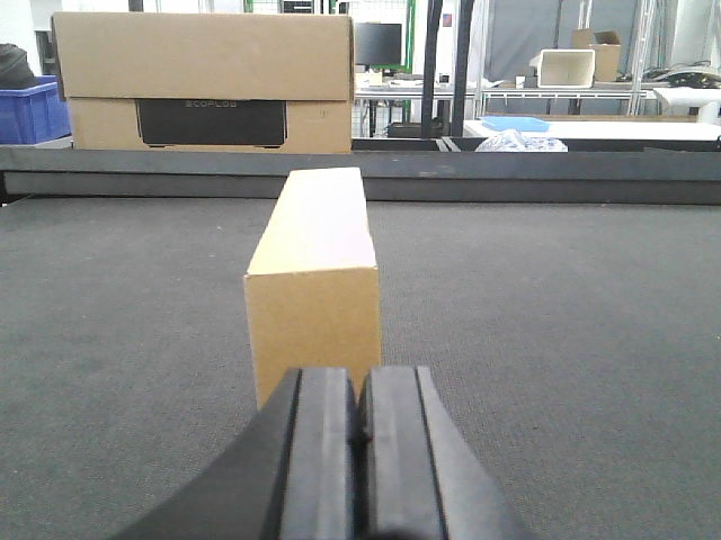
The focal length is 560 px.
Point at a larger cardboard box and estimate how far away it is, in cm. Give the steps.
Pixel: (204, 79)
Opposite edges: (60, 79), (353, 84)
Apparent size = sqrt((353 - 60)**2 + (84 - 79)**2) = 293 px
Actual size ~ 46.4 cm
Distance from the camera = focal length * actual size / apparent size = 560 * 46.4 / 293 = 88.7 cm
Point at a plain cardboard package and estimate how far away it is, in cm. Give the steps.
Pixel: (316, 277)
Opposite edges: (245, 291), (378, 276)
Apparent size = sqrt((378 - 245)**2 + (291 - 276)**2) = 134 px
Actual size ~ 5.2 cm
Distance from the camera = focal length * actual size / apparent size = 560 * 5.2 / 134 = 21.7 cm
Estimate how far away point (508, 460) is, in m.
0.34
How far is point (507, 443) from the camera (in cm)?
35.3
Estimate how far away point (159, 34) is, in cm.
87.0
